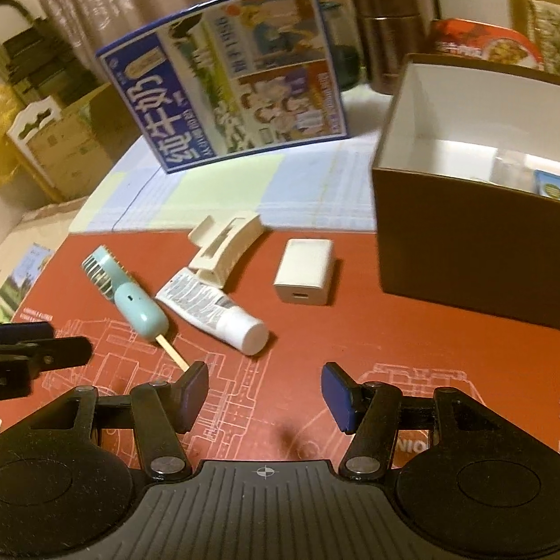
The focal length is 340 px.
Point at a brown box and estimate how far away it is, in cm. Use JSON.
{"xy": [460, 239], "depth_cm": 17.5}
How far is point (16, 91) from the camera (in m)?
1.100
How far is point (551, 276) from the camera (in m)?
0.154
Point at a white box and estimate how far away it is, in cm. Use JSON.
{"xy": [304, 275], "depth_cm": 26.3}
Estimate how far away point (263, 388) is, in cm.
24.3
